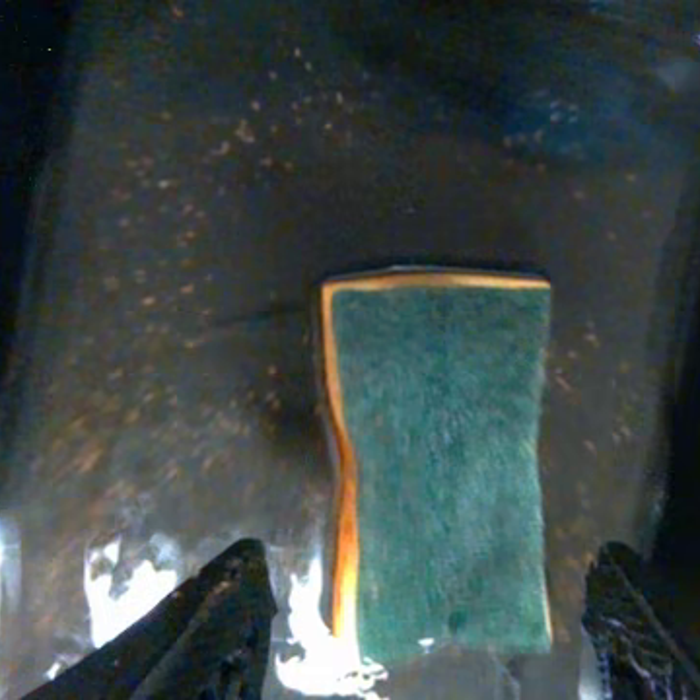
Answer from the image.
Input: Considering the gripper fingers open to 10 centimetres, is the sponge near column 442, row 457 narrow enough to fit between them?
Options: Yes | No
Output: Yes
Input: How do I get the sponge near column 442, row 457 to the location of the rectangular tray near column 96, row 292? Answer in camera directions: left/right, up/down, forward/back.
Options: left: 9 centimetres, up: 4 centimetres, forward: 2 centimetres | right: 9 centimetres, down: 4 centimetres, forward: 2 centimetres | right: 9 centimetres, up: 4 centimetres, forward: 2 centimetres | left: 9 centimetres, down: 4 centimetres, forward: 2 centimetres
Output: left: 9 centimetres, up: 4 centimetres, forward: 2 centimetres
